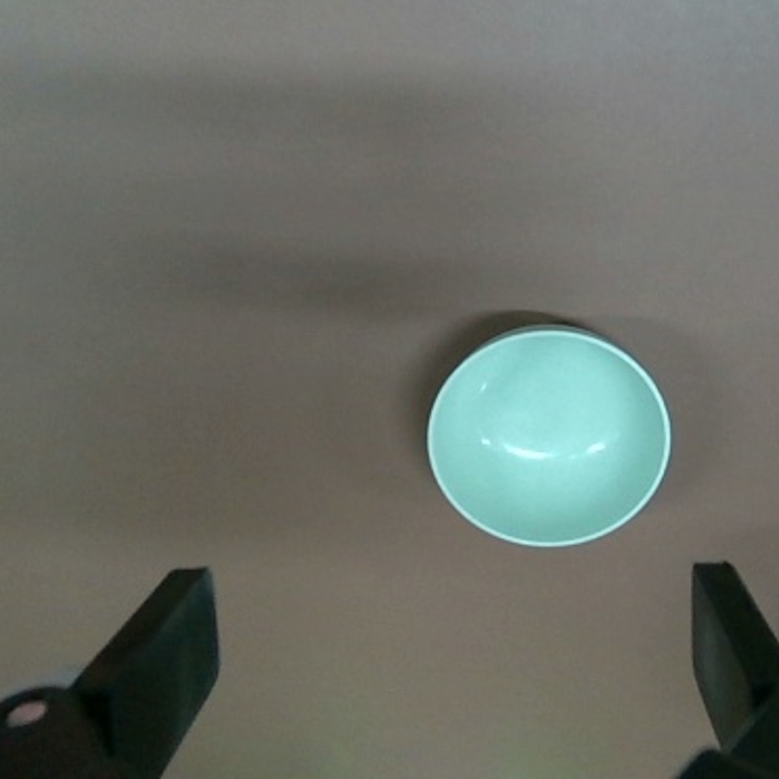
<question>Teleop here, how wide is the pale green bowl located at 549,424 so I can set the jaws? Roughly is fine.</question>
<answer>5 inches</answer>
